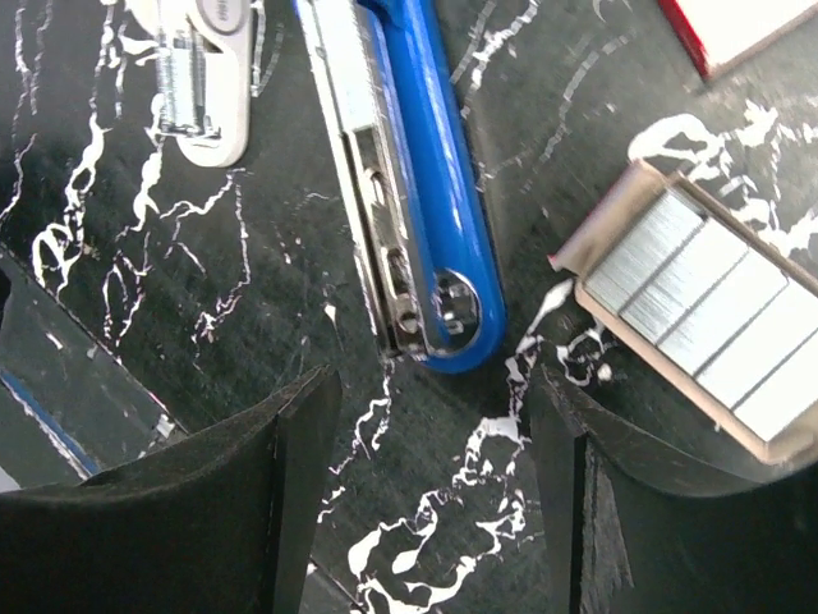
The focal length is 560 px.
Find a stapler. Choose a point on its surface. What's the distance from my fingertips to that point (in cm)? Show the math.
Where the fingertips would meet: at (430, 378), depth ≈ 14.9 cm
Stapler: at (423, 248), depth ≈ 15.9 cm
Ahead = object depth − fingertip depth = 15.9 − 14.9 = 1.0 cm
Right of the fingertips ≈ -0.3 cm
Down from the fingertips ≈ -3.6 cm
Total distance = √(ahead² + right² + down²) = √(1.0² + (-0.3)² + (-3.6)²) = 3.7 cm
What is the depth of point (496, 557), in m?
0.195
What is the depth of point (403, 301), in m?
0.157
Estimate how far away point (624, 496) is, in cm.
6.6
